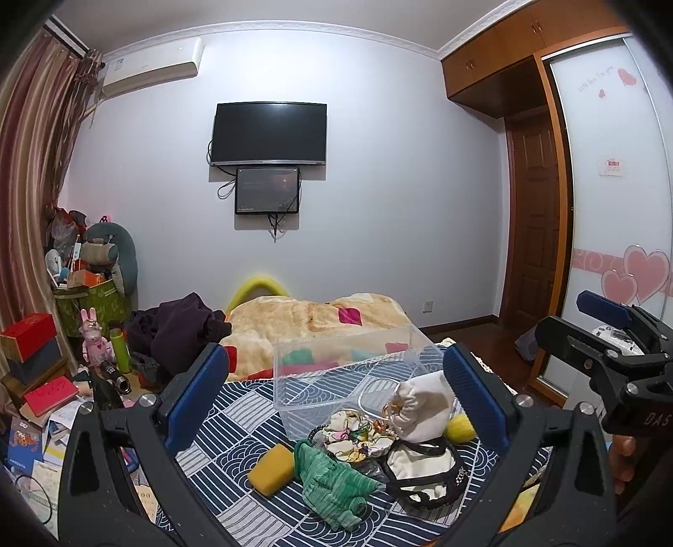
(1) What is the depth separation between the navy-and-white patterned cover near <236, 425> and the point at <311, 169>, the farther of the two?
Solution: 4.1 ft farther.
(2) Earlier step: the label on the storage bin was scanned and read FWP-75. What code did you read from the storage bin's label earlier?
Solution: FWP-75
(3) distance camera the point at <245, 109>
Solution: Around 4.3 ft.
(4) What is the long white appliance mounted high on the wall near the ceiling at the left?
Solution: It is a wall-mounted air conditioner.
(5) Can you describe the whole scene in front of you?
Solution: I'm looking at a bedroom with a bed in front of me, and on it are several cloth items, a yellow block-like object and a clear plastic container. Two dark screens hang on the plain wall beyond, with a cluttered pile of belongings to the left. On the right are a dark wooden door and a white sliding panel decorated with pink hearts.
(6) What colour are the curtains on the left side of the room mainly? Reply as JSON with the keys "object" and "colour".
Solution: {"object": "curtains", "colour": "reddish-brown and beige"}
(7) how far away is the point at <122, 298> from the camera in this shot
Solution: Roughly 4.0 ft from the viewpoint.
